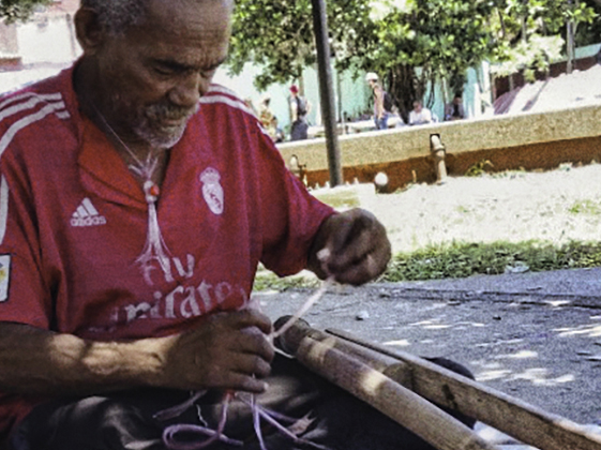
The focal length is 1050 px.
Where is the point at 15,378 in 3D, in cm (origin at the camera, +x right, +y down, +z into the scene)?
(-62, 33, 227)

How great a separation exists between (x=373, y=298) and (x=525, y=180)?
5249 millimetres

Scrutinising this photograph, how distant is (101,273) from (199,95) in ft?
1.55

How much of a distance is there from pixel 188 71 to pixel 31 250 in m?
0.54

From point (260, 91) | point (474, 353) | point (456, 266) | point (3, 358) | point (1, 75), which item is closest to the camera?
point (3, 358)

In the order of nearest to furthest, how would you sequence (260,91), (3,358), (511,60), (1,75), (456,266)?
(3,358)
(456,266)
(511,60)
(260,91)
(1,75)

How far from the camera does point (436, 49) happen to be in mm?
19131

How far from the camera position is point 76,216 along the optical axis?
7.92 feet

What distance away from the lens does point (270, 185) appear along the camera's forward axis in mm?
2822

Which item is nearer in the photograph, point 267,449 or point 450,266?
point 267,449

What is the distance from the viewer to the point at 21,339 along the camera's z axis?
2239 millimetres

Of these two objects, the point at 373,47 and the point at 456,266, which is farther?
the point at 373,47

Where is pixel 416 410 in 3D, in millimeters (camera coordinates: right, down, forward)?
(240, 387, 2197)

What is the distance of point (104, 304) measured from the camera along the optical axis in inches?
95.6

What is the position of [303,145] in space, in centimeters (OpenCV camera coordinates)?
(4, -90, 1190)

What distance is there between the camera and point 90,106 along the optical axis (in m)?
2.54

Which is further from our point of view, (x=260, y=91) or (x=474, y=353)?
(x=260, y=91)

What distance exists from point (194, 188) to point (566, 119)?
9.30 meters

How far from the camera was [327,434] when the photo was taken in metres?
2.57

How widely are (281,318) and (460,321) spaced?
213 cm

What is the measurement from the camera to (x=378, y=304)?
19.4 ft

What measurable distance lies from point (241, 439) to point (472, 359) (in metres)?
1.89

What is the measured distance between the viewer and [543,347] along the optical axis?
4.24m
